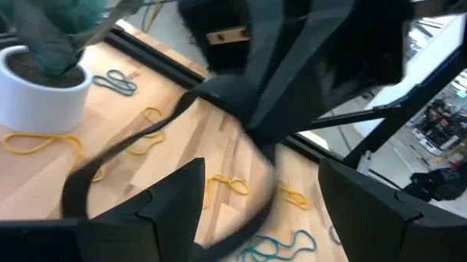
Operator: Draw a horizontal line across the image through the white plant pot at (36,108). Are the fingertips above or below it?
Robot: Below
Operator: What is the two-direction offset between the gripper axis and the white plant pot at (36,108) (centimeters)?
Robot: 25.0 centimeters left / 2.5 centimeters down
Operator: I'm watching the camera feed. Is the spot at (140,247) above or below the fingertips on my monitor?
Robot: Below
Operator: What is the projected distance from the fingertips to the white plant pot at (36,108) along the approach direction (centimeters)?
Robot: About 18.2 centimeters
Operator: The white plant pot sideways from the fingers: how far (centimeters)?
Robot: 25.0 centimeters left
